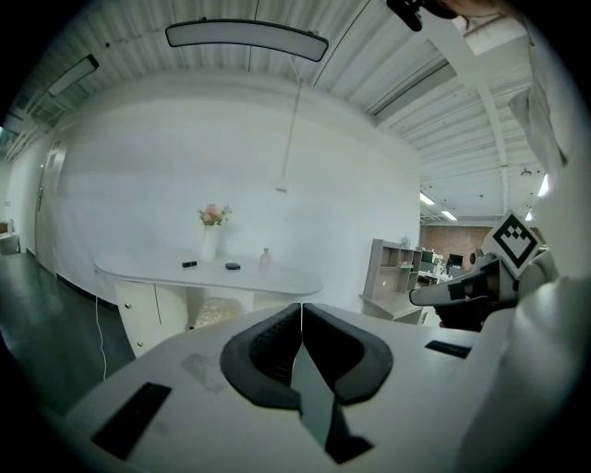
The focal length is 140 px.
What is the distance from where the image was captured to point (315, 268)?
3.772ft

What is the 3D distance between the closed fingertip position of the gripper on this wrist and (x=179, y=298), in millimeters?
791

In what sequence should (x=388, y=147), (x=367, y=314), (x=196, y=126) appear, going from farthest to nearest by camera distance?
(x=388, y=147) > (x=367, y=314) > (x=196, y=126)

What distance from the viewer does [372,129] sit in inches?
50.99

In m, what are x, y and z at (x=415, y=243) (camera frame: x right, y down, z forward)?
(1.609, 0.100, 1.595)

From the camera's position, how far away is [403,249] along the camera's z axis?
133.8 cm

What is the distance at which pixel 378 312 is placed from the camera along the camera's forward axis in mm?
1097

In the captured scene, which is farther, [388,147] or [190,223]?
[388,147]

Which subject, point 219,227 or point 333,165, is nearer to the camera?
point 219,227

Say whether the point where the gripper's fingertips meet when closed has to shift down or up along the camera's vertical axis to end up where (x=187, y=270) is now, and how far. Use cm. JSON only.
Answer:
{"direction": "down", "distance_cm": 9.4}

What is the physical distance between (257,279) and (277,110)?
4.461 ft

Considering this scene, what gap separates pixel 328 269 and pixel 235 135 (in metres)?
1.352

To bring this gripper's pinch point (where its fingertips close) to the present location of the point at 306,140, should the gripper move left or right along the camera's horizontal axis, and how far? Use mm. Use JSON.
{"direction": "right", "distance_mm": 59}

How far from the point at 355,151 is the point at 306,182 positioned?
2.181 ft

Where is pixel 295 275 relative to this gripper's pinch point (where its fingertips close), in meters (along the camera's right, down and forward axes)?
(-0.021, 0.161, 0.627)

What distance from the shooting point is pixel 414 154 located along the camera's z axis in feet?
5.155

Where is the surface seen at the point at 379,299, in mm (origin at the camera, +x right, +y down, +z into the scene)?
(808, 639, 1214)

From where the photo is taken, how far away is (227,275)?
562 mm

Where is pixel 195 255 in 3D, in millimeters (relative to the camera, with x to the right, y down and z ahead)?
(-631, 118, 738)

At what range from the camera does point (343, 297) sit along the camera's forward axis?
1.256 metres

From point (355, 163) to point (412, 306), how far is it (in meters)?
1.520

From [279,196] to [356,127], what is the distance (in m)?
1.186

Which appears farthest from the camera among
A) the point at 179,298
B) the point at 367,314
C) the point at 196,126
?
the point at 367,314

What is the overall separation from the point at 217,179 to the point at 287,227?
2.089ft

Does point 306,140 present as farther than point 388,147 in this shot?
No

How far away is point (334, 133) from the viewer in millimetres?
1146

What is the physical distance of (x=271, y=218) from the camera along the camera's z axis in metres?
1.025
